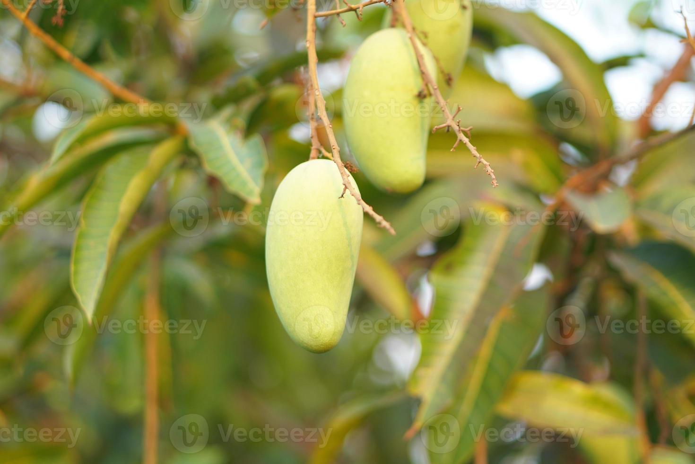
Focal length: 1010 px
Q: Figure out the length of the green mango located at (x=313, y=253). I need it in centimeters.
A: approximately 11.6 cm
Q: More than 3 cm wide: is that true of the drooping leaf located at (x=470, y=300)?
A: yes
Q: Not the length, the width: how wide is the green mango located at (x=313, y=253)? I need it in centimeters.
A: approximately 5.6 cm
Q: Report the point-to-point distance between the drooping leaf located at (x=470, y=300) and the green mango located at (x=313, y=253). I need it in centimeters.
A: approximately 25.8 cm
